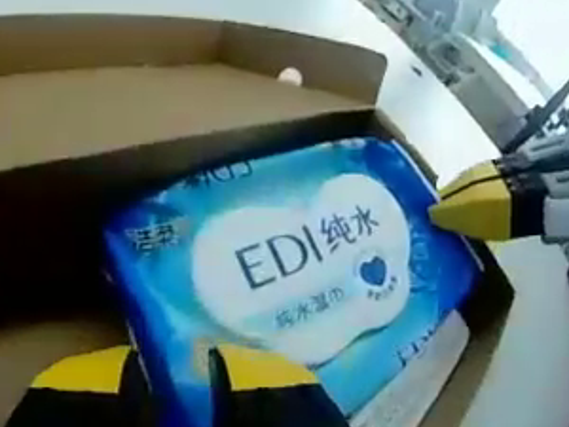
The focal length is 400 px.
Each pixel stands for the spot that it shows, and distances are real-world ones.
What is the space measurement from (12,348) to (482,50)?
2.691 meters

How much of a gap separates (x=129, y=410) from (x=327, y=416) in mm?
45

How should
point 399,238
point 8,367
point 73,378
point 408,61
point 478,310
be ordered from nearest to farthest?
point 73,378 → point 8,367 → point 399,238 → point 478,310 → point 408,61

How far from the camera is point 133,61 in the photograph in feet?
0.852

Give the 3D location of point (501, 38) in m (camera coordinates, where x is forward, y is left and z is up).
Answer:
(3.506, -2.420, 1.679)

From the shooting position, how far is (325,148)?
199 mm

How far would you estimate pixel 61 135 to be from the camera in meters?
0.120

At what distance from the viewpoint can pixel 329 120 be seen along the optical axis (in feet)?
0.704

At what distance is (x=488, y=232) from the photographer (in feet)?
0.626

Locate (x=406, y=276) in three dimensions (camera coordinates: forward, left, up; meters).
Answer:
(0.187, -0.060, -0.030)

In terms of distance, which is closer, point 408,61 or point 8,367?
point 8,367

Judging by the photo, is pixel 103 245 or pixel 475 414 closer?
pixel 103 245

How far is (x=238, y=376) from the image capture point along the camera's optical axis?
3.91 inches

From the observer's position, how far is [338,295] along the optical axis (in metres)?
0.165

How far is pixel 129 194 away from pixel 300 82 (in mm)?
183

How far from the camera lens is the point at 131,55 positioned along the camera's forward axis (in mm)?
256

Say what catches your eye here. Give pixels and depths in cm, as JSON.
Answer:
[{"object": "open brown cardboard box", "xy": [31, 128], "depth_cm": 12.1}]

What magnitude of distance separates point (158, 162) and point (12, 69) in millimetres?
145
